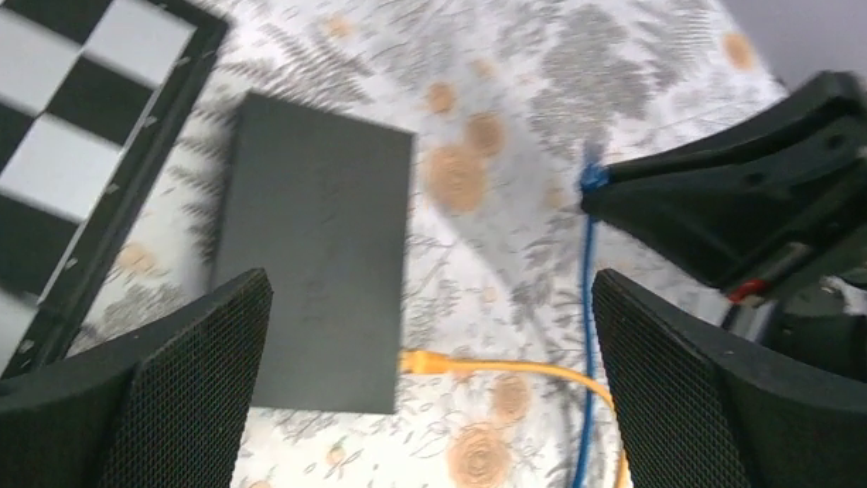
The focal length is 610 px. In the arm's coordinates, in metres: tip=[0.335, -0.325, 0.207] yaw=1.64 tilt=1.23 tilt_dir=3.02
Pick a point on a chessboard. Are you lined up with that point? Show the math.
Chessboard: pixel (28, 122)
Spot straight below the gripper: (257, 336)
Error right in the image ≈ -0.112 m
Error up in the image ≈ 0.080 m
Image right, in the arm's axes = (cos(yaw), sin(yaw)) = (cos(1.64), sin(1.64)) = (-0.069, 0.998)
Image up, in the arm's axes = (-sin(yaw), cos(yaw)) = (-0.998, -0.069)
Move = error right * image right + error up * image up = -0.112 * (-0.069, 0.998) + 0.080 * (-0.998, -0.069) = (-0.072, -0.117) m
New position = tip + move = (0.335, -0.325) + (-0.072, -0.117) = (0.263, -0.442) m
Distance to move = sqrt((-0.072)^2 + (-0.117)^2) = 0.137 m
Lined up (within 0.02 m)? 0.137 >= 0.02, so no
